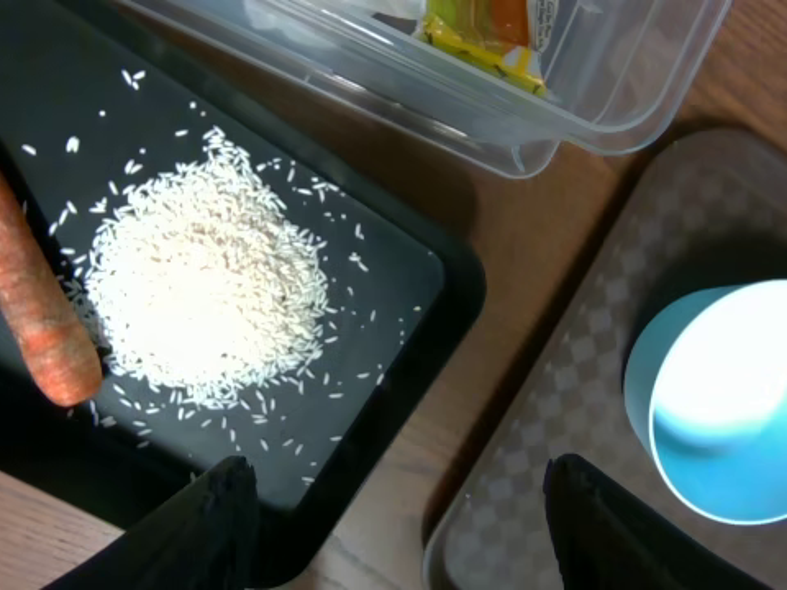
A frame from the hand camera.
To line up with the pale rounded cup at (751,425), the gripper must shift right.
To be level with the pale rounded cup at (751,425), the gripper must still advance 16.0 cm.
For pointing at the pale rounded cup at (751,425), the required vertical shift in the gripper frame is down.
